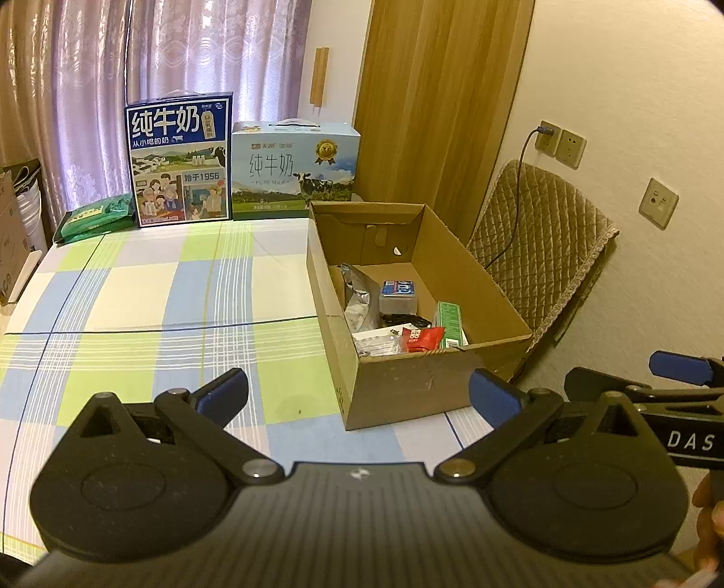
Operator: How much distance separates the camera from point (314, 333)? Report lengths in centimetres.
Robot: approx. 48.8 cm
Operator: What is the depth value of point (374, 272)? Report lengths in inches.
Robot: approx. 24.6 in
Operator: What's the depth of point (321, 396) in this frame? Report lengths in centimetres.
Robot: approx. 40.4 cm
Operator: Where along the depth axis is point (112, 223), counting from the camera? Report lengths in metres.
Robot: approx. 0.593 m
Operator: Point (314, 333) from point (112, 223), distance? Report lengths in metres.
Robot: approx. 0.536 m
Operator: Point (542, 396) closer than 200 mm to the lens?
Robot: yes
